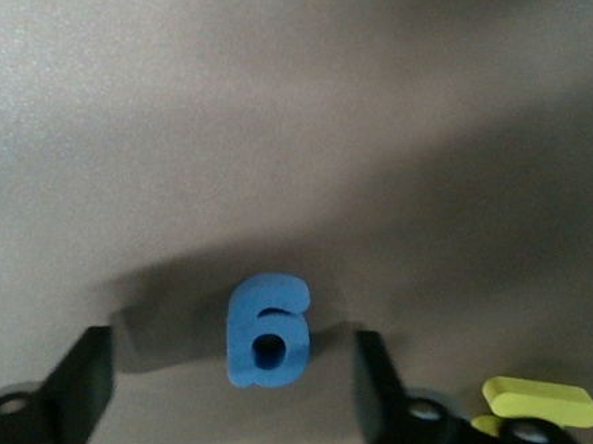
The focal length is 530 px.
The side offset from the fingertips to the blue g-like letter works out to 1.0 cm to the right.
